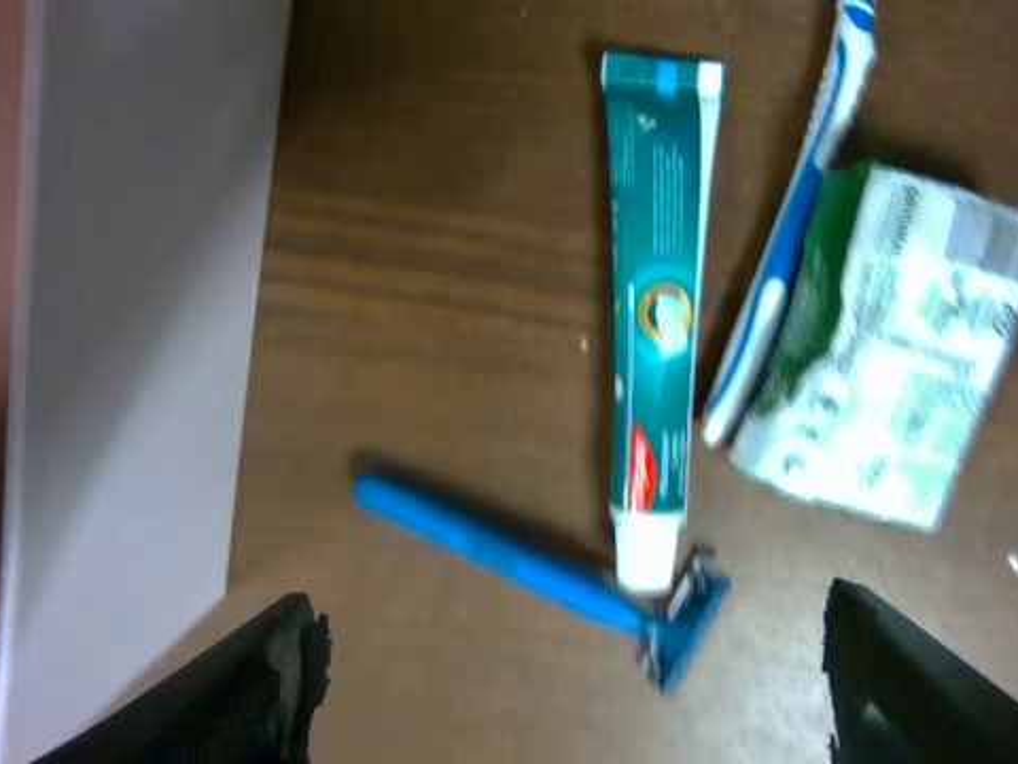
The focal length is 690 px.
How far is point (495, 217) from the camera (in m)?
0.199
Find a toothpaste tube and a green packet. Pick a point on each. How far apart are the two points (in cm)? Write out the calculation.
Toothpaste tube: at (662, 92), depth ≈ 18.6 cm
Green packet: at (925, 255), depth ≈ 16.7 cm
Difference in the image plane ≈ 7.7 cm
Depth difference = 18.6 - 16.7 = 1.9 cm
Total distance = sqrt(difference in the image plane^2 + depth difference^2) = sqrt(7.7^2 + 1.9^2) = 7.9 cm
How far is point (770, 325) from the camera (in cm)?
19.0
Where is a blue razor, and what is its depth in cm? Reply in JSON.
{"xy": [671, 629], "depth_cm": 20.7}
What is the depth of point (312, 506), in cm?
21.1
